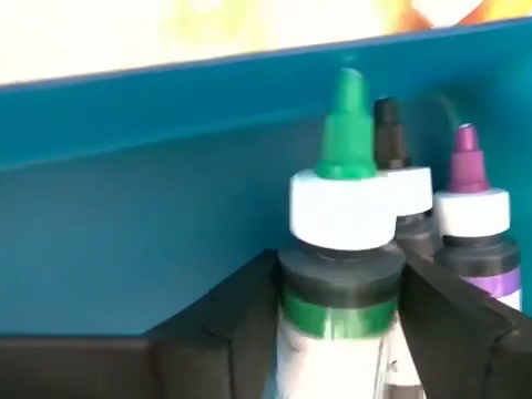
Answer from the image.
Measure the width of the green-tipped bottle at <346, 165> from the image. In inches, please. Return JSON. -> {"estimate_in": 0.5}
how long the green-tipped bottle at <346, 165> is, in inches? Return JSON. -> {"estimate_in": 1.0}
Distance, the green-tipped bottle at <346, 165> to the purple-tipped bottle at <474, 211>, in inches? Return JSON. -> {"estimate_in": 2.4}
